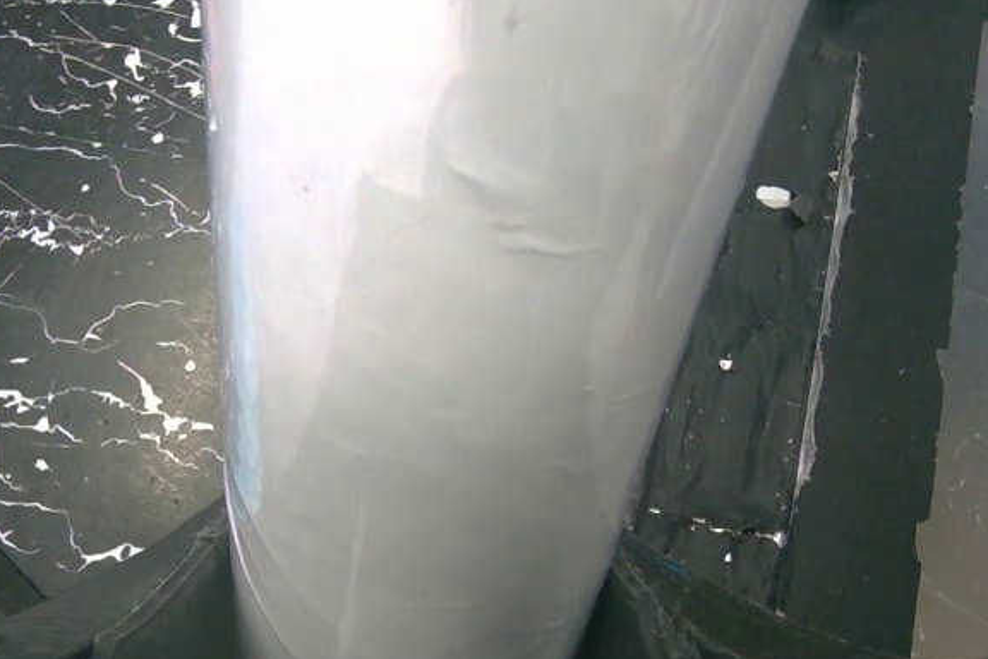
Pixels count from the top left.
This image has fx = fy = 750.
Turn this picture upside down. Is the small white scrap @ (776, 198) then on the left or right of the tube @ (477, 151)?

Left.

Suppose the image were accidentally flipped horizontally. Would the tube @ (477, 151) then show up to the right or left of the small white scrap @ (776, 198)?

Right.

